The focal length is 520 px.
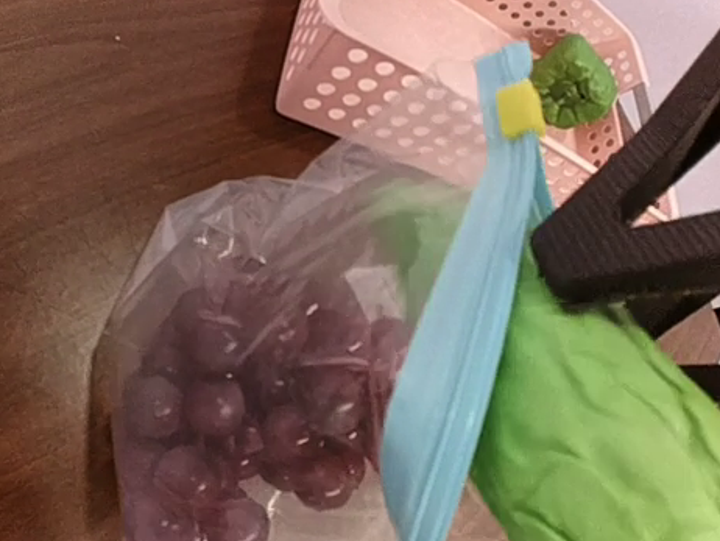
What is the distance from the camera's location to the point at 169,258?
227 mm

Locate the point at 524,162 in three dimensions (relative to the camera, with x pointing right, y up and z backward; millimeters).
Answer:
(31, 21, -97)

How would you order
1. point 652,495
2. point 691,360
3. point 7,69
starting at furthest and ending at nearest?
point 691,360 → point 7,69 → point 652,495

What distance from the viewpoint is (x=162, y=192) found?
0.237 m

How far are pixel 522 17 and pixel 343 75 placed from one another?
0.847 ft

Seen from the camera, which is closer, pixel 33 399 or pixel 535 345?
pixel 535 345

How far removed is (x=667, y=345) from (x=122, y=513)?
1.545 ft

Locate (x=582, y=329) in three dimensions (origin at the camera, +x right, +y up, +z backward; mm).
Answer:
(36, -9, -80)

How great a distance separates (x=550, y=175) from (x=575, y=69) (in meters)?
0.129

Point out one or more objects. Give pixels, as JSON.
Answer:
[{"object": "zipper", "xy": [443, 381]}]

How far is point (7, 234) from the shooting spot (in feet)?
0.635

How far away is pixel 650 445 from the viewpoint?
0.067 metres

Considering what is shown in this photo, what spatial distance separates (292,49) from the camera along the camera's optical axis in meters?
0.272

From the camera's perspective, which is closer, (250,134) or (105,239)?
(105,239)

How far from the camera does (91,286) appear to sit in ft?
0.682

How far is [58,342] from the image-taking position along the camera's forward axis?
0.194 m

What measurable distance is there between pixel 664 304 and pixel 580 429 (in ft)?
0.200

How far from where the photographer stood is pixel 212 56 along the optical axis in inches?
10.71
